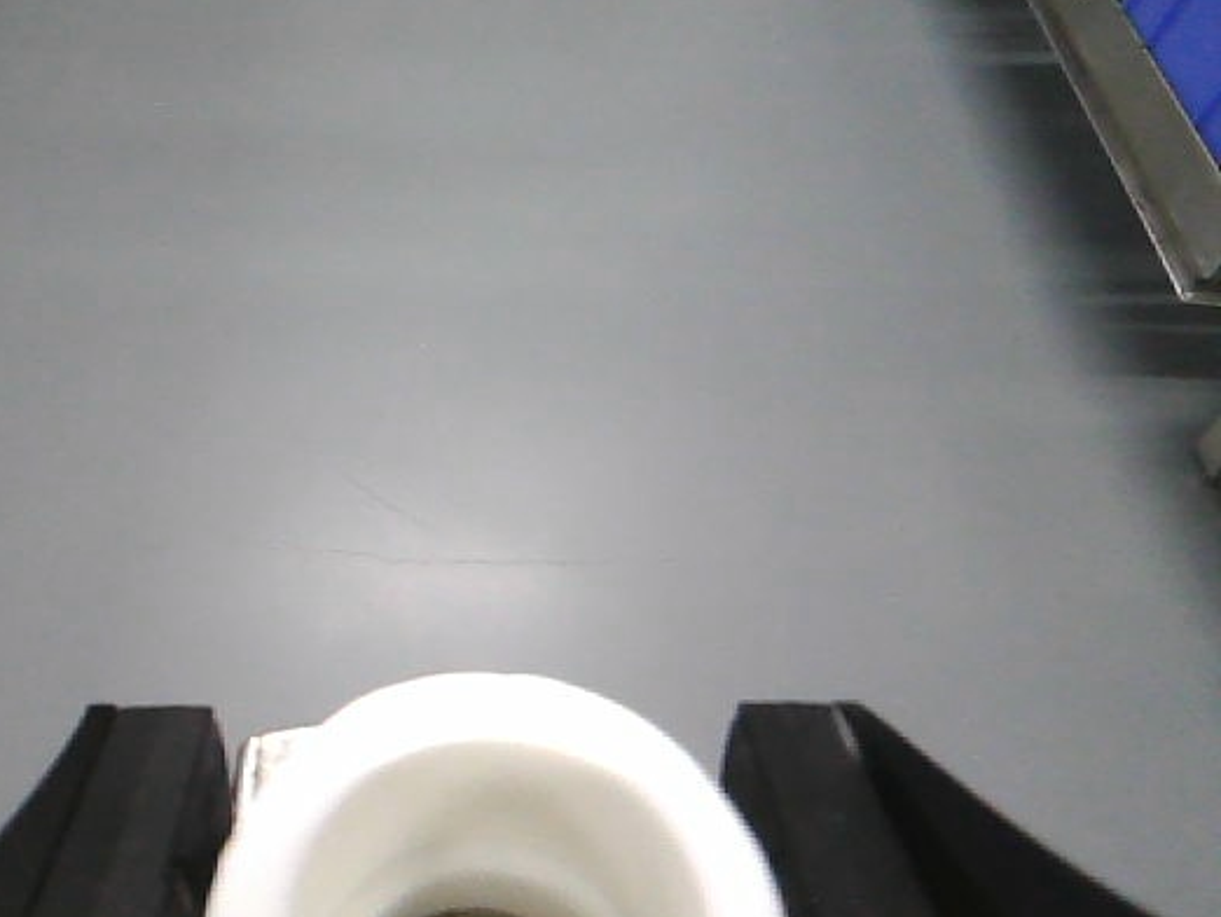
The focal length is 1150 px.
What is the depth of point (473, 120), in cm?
183.9
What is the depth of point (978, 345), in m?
1.544
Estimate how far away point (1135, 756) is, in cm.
116.4
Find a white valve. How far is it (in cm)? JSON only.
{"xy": [485, 876], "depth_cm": 11.7}
